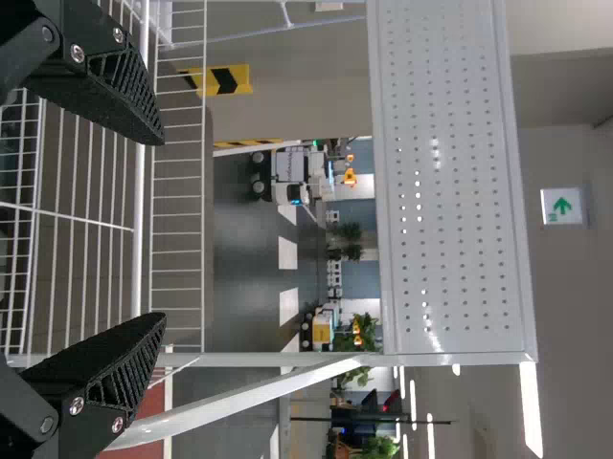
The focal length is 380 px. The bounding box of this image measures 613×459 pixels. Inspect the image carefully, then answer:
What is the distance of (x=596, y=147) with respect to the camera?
220.8cm

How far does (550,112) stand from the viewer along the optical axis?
6.704 feet

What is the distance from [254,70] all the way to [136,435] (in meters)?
1.657

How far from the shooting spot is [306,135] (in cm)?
232.1

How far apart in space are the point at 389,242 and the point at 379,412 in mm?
5924

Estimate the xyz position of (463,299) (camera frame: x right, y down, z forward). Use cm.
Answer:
(19.8, 9.5, 49.0)

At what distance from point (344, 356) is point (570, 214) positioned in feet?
7.892

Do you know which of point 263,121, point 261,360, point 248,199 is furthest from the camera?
point 248,199

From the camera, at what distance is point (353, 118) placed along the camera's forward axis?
2.070 metres

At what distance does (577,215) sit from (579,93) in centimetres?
81.7

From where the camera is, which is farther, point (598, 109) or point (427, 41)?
point (598, 109)

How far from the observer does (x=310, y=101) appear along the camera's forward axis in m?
1.881

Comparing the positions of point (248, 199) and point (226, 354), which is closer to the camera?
point (226, 354)

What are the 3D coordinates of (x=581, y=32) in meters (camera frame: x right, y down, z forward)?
(1.079, -0.778, 1.491)

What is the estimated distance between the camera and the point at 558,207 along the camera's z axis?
2.324 m

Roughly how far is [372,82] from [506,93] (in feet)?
0.608

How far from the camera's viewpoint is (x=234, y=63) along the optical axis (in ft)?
5.550

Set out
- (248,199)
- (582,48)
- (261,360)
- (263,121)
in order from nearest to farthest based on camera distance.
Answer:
1. (261,360)
2. (582,48)
3. (263,121)
4. (248,199)

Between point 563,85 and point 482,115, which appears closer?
point 482,115

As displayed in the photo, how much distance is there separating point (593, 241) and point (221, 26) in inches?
94.50

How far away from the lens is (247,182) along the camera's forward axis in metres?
4.802

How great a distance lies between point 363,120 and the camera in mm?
2102

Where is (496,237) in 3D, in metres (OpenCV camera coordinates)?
(0.245, 0.014, 0.496)
